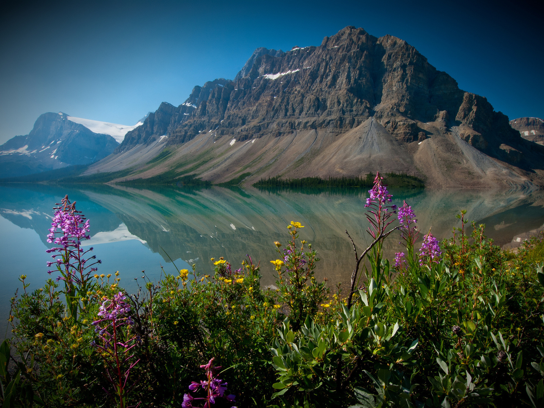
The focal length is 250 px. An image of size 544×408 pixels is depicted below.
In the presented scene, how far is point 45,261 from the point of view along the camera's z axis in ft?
48.9

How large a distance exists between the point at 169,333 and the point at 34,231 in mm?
30964

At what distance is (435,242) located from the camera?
15.7 ft

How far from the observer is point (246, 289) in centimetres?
327

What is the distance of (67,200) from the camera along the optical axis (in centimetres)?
439

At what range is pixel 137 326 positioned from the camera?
2.36 meters

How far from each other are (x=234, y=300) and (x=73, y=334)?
1.54m

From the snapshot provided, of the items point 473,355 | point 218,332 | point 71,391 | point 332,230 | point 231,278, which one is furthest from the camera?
point 332,230

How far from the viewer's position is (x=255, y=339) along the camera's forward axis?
8.09 ft

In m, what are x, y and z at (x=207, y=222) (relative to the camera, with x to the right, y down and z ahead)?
(-7.43, 2.20, 29.06)

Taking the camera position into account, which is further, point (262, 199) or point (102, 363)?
point (262, 199)

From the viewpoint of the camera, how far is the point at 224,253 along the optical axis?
16.9 m

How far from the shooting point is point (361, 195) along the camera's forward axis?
69025mm

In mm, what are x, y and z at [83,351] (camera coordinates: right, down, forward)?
(-1611, 1265, 2192)

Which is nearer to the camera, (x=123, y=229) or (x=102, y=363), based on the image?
(x=102, y=363)

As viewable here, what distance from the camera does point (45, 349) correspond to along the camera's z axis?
209cm

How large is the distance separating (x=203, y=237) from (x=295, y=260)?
19759 millimetres

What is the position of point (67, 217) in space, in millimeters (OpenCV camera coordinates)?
(-3290, 225, 4141)

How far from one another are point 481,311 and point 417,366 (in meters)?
0.72

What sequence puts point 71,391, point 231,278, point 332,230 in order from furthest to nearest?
1. point 332,230
2. point 231,278
3. point 71,391

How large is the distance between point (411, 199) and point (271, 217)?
35.9m

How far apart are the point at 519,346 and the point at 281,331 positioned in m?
1.79

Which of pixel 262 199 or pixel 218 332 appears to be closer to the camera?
pixel 218 332
